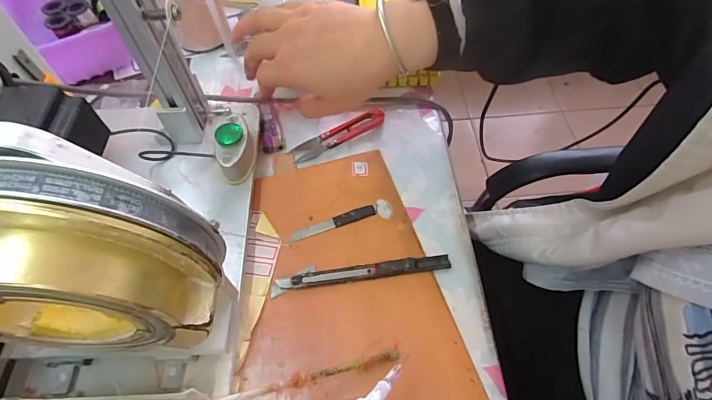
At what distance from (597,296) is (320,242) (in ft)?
0.764

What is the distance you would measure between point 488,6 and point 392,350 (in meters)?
0.261

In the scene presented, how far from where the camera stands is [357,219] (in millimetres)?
355

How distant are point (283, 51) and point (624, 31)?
255 millimetres

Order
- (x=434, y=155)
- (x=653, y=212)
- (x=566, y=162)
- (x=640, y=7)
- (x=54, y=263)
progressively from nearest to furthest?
1. (x=54, y=263)
2. (x=653, y=212)
3. (x=640, y=7)
4. (x=434, y=155)
5. (x=566, y=162)

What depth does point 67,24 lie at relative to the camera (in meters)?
0.464

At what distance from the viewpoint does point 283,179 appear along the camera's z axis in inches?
14.90

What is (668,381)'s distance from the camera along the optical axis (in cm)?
23.4

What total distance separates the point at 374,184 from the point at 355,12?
0.476 feet

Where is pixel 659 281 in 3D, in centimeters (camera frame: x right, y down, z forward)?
(17.7, 4.7, 23.7)

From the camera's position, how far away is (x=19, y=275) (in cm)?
13.2

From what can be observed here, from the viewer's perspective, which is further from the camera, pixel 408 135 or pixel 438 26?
pixel 408 135

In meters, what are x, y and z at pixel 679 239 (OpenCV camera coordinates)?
(0.172, 0.021, 0.217)

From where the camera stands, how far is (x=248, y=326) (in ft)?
1.004

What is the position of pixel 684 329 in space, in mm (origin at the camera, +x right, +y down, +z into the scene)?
(178, 70, 222)

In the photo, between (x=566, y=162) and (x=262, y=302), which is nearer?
(x=262, y=302)

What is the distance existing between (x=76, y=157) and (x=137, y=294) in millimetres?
56

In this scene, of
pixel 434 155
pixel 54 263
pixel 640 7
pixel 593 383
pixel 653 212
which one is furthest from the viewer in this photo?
pixel 434 155

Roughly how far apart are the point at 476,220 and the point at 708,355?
9.11 inches

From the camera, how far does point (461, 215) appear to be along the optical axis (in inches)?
14.13

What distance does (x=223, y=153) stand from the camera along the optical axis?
341mm

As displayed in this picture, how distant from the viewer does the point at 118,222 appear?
0.472 ft
